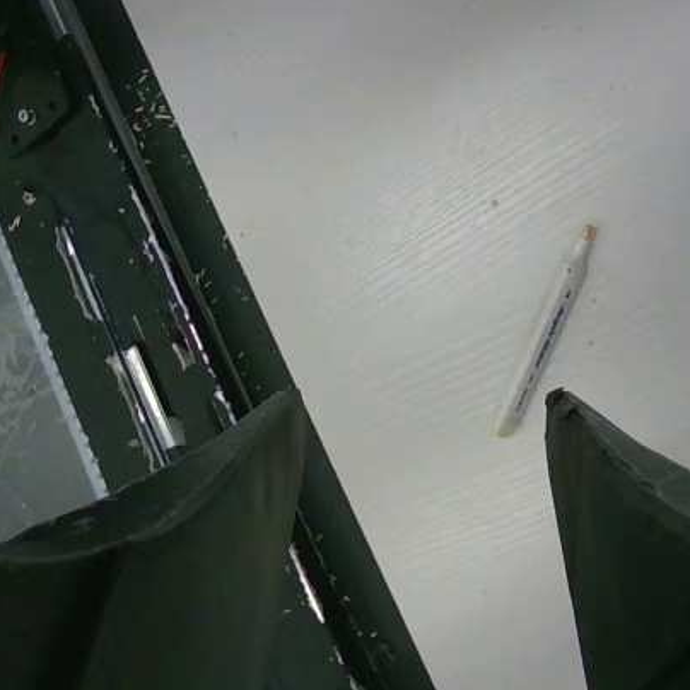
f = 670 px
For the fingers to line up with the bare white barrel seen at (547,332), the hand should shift 5.8 cm right.
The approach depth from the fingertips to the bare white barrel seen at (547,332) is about 11.9 cm.
